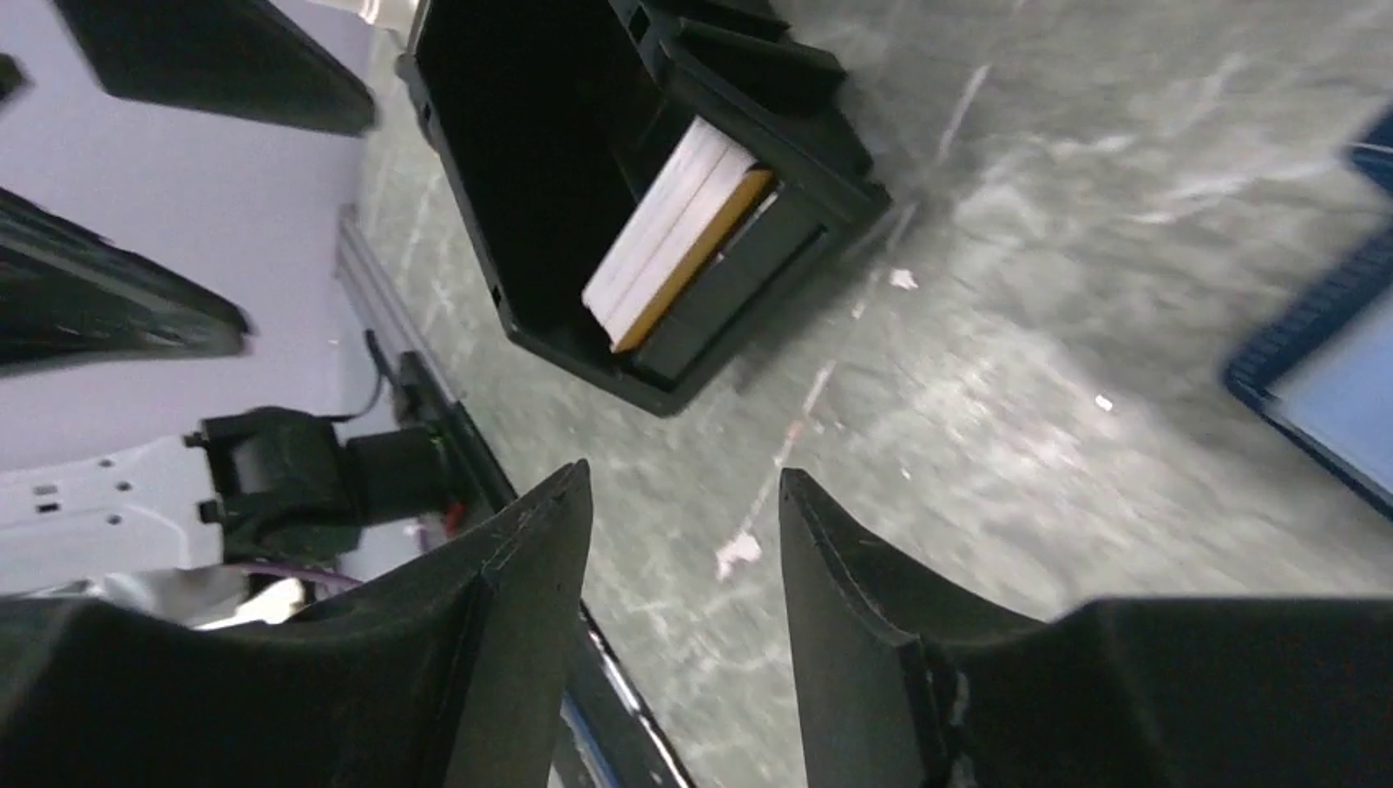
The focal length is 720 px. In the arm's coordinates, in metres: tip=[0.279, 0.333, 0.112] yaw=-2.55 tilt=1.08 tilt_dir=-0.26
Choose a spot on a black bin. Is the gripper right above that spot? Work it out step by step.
Black bin: pixel (529, 73)
Going straight down, the gripper lands at: (950, 424)
Gap right in the picture ≈ -0.188 m
Gap up in the picture ≈ 0.133 m
Picture right, in the arm's axes = (cos(yaw), sin(yaw)) = (cos(-2.55), sin(-2.55)) = (-0.830, -0.558)
Picture up, in the arm's axes = (-sin(yaw), cos(yaw)) = (0.558, -0.830)
Move = gap right × picture right + gap up × picture up = -0.188 × (-0.830, -0.558) + 0.133 × (0.558, -0.830) = (0.230, -0.005) m
Target = tip + move = (0.279, 0.333) + (0.230, -0.005) = (0.509, 0.328) m
Length of the move = √(0.230² + (-0.005)²) = 0.230 m
Lined up (within 0.02 m)? 0.230 ≥ 0.02, so no
